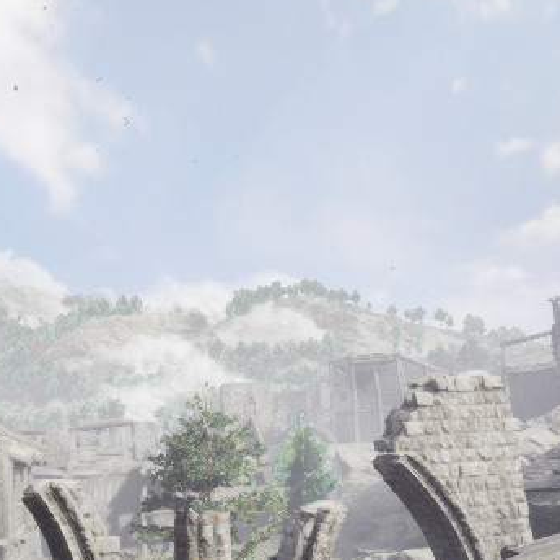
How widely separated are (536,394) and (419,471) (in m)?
38.5

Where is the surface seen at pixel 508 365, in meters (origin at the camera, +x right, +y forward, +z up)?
(18.98, 46.24, -7.67)

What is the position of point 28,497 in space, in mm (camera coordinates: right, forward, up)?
(-4064, 7584, -3528)

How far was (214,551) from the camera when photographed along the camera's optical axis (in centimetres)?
827

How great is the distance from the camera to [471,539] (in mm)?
10265

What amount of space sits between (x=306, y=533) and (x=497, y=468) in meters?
4.73

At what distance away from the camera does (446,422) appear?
36.6 ft

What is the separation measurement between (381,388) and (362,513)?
20.3m

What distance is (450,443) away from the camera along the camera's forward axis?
36.2 ft

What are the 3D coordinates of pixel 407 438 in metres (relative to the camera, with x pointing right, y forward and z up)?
(2.54, 10.62, -3.29)

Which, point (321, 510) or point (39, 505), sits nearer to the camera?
point (39, 505)

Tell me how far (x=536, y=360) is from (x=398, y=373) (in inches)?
482

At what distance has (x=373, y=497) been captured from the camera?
120 ft

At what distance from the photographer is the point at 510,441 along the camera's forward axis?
38.4ft

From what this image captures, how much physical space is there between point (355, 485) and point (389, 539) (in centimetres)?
1180

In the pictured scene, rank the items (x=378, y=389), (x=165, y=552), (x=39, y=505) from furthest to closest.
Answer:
(x=378, y=389), (x=165, y=552), (x=39, y=505)

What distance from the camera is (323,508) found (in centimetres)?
930

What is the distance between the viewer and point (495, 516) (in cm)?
1093

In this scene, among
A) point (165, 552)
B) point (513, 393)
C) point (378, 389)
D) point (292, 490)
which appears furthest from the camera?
point (378, 389)

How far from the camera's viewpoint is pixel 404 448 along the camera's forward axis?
10.5 m

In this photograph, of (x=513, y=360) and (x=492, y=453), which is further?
(x=513, y=360)

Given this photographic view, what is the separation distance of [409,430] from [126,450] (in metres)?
29.6
